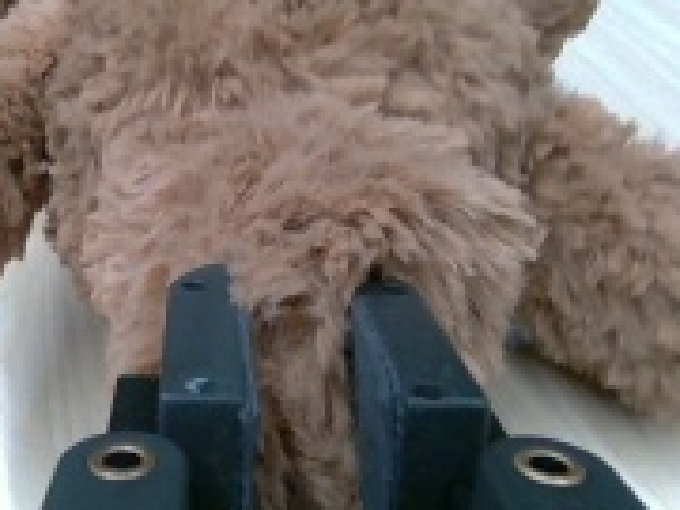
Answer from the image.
The camera sees pixel x=644, y=285 at a depth of 20.1 centimetres.
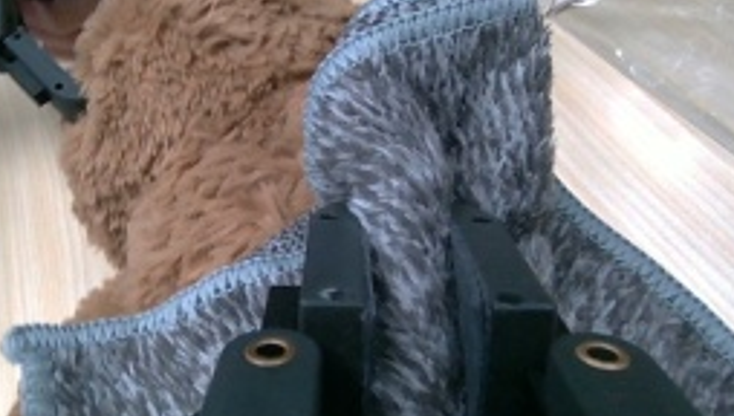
The camera sees pixel x=394, y=362 at a depth of 8.4 centimetres.
